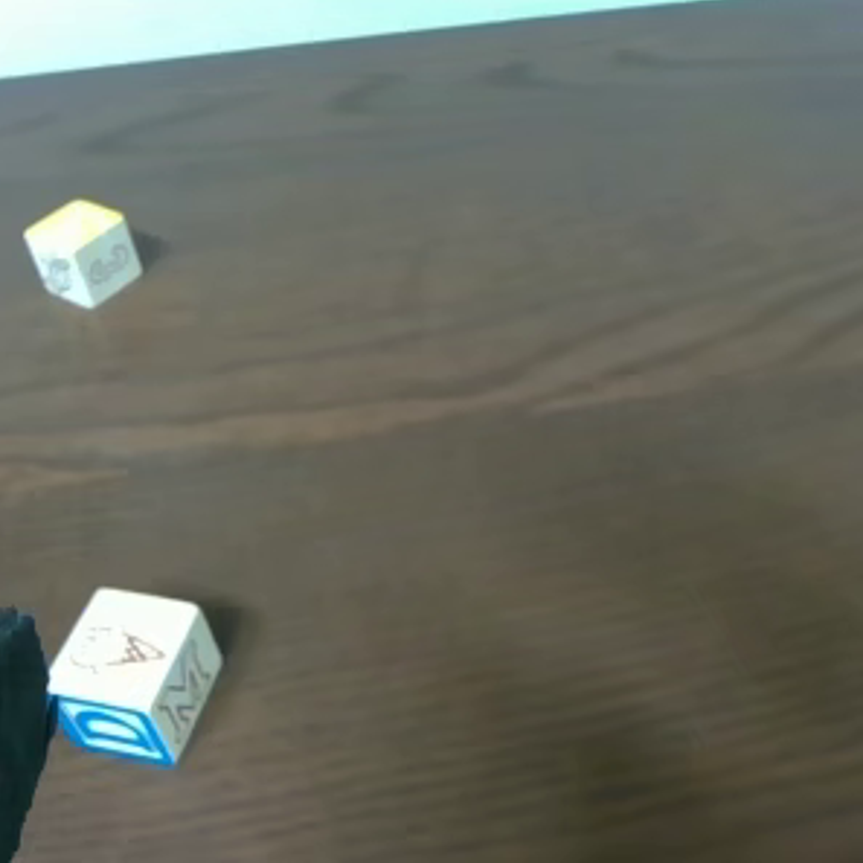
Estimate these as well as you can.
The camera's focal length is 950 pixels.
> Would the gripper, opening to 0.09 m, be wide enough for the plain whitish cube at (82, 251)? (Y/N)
Y
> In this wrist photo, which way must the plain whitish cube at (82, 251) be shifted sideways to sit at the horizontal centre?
right
